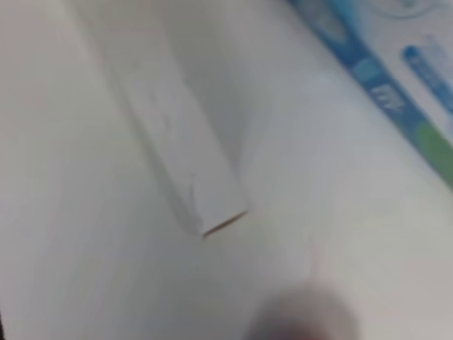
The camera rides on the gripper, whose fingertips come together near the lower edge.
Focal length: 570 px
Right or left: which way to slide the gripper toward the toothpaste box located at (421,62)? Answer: Right
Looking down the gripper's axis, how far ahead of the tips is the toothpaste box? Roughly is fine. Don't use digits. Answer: Seventeen centimetres
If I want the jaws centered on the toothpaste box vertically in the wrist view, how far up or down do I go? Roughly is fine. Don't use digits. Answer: Two centimetres up
